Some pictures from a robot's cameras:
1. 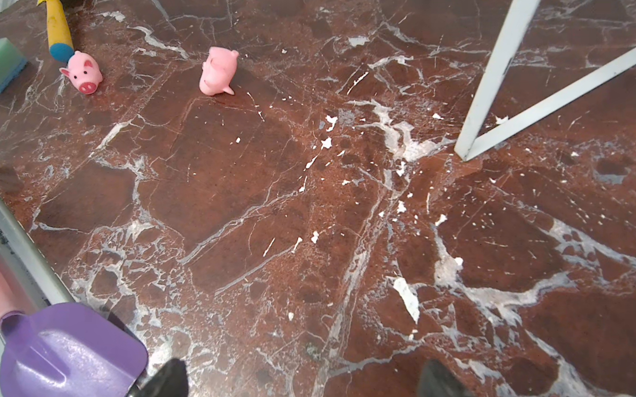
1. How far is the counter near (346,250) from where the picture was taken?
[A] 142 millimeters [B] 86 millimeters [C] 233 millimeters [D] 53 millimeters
[C] 233 millimeters
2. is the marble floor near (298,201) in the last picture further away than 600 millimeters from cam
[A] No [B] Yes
[A] No
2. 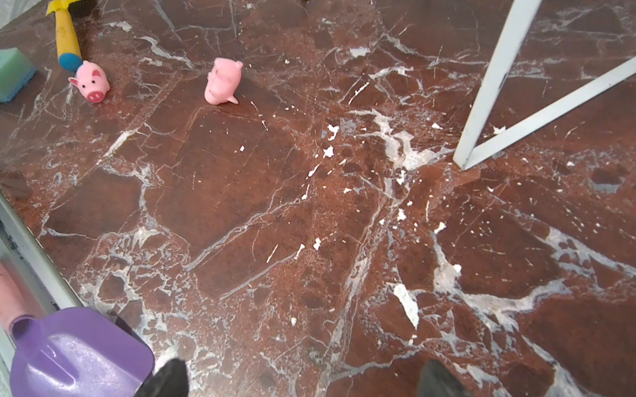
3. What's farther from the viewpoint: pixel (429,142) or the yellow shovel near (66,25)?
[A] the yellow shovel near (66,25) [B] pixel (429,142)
[A] the yellow shovel near (66,25)
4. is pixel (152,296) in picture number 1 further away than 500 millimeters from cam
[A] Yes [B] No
[B] No
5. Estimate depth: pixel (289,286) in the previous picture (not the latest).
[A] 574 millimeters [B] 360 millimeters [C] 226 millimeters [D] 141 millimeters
[C] 226 millimeters
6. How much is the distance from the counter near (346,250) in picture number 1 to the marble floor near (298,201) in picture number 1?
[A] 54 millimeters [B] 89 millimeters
[A] 54 millimeters
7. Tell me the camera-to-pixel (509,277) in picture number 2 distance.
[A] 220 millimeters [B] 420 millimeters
[A] 220 millimeters
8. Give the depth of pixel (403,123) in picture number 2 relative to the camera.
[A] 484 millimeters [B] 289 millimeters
[B] 289 millimeters
